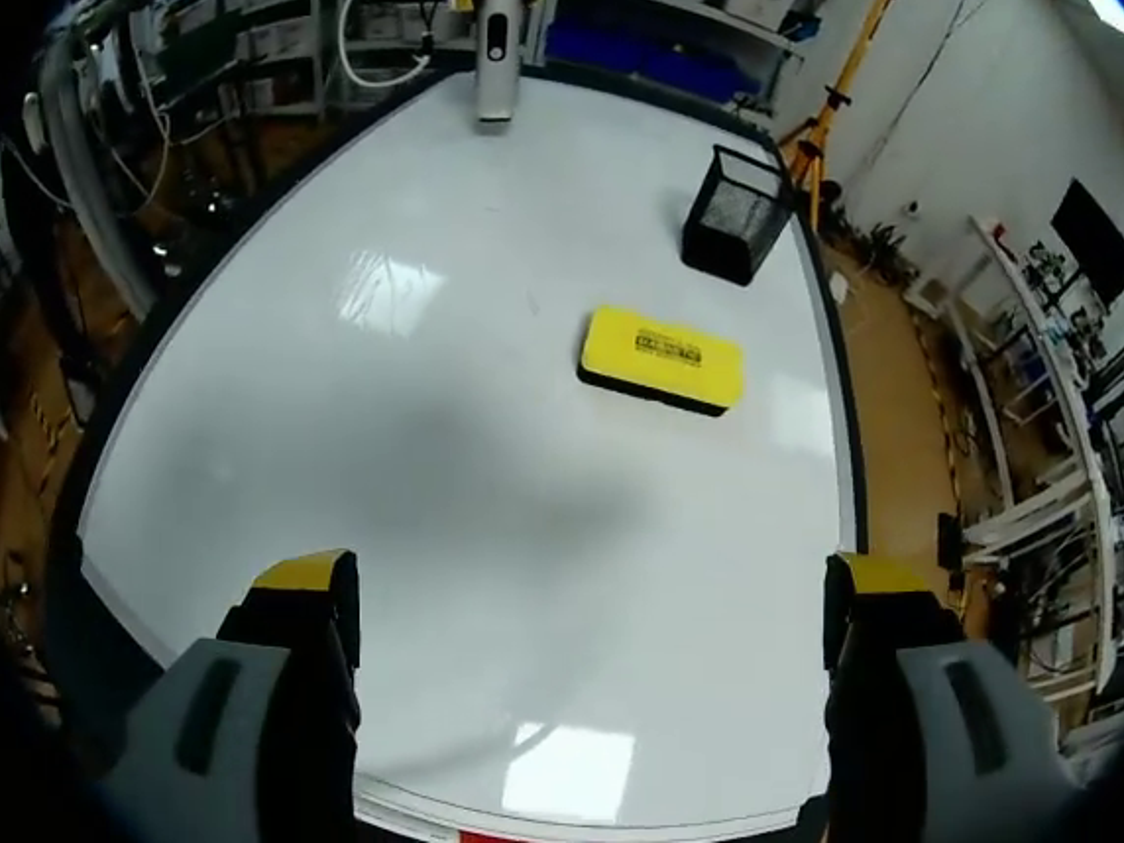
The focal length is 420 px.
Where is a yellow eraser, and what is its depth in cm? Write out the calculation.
Position in the image: (641, 356)
Edge pixels: (586, 340), (742, 383)
Size in the image = √((742 − 586)² + (383 − 340)²) = 162 px
Real size ≈ 11.0 cm
Depth = focal length × real size / size in the image = 420 × 11.0 / 162 = 28.5 cm
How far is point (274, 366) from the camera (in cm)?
23.0
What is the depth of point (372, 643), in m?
0.162
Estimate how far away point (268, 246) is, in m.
0.285
